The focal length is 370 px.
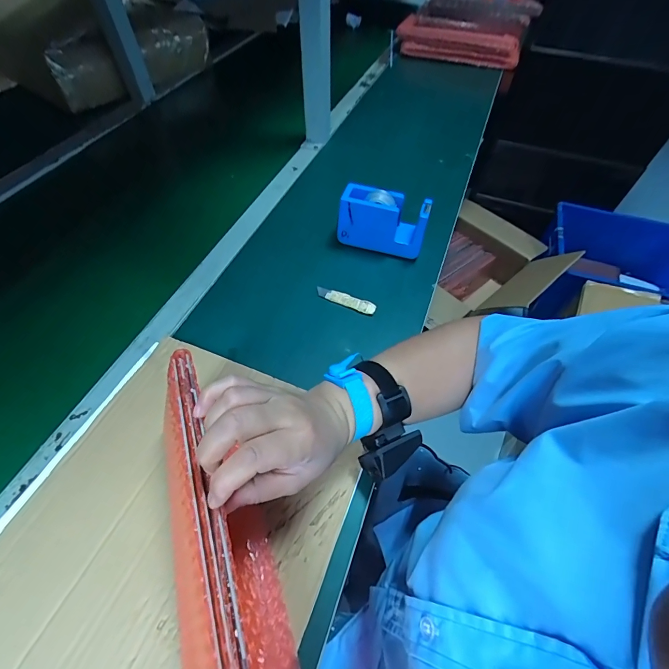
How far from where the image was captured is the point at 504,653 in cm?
19.5

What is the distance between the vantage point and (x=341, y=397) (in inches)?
12.83

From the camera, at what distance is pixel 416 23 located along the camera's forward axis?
1047mm

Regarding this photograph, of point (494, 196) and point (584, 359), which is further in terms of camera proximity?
point (494, 196)

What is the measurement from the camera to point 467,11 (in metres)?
0.973

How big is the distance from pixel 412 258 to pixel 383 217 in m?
0.079

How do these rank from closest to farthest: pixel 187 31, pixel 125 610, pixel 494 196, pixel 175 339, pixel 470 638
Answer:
pixel 470 638 < pixel 125 610 < pixel 175 339 < pixel 187 31 < pixel 494 196

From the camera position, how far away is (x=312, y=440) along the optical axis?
25.8 cm

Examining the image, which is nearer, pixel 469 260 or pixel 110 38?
pixel 110 38

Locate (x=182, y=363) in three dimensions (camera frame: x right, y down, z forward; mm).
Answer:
(-126, 24, 302)

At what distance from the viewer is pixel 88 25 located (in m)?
0.743

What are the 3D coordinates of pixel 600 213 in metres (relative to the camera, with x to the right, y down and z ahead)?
(1.041, -0.473, 1.431)

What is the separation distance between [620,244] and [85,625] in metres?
1.871

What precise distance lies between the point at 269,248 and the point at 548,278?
1.014m

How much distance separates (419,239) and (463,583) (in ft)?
1.408

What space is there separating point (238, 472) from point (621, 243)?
5.813 ft

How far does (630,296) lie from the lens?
104.3cm

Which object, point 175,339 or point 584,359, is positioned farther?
point 175,339

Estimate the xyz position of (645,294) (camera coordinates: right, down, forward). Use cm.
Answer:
(88.1, -11.4, 103.5)

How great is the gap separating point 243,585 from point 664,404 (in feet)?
1.048

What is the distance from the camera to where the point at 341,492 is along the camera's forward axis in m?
0.364

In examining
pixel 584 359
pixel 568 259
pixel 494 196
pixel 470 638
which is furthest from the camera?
pixel 494 196

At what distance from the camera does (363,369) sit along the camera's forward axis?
1.165 feet
